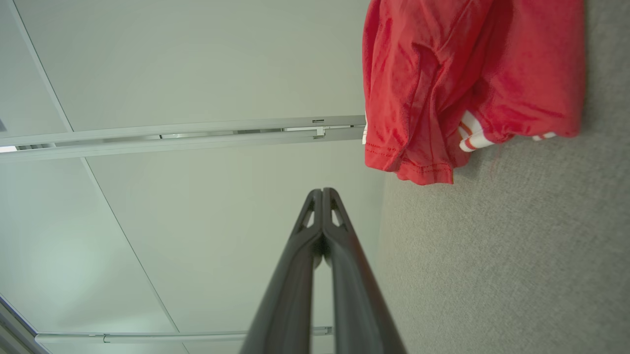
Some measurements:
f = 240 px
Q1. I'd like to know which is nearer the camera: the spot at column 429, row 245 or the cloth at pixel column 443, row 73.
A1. the cloth at pixel column 443, row 73

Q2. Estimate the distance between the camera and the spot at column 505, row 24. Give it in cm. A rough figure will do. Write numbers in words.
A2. twelve centimetres

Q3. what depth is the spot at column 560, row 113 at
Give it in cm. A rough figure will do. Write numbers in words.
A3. eleven centimetres

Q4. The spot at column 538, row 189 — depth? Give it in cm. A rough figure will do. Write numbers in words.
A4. thirteen centimetres

